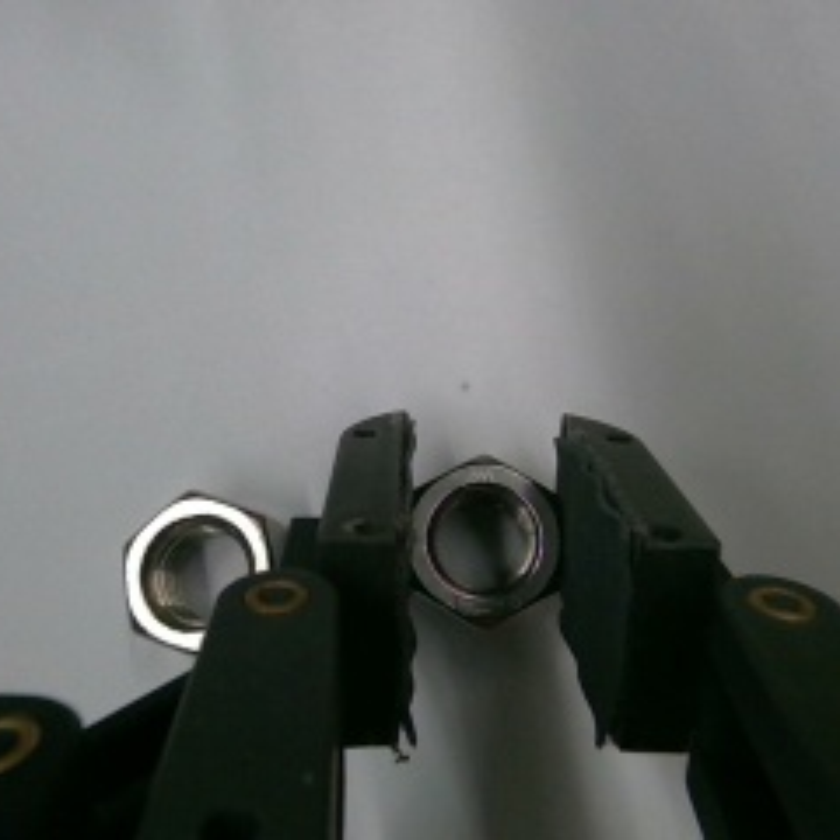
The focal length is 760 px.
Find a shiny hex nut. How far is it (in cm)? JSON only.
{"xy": [484, 491], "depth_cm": 9.0}
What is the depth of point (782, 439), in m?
0.117
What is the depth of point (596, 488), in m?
0.079
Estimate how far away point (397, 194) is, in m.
0.131
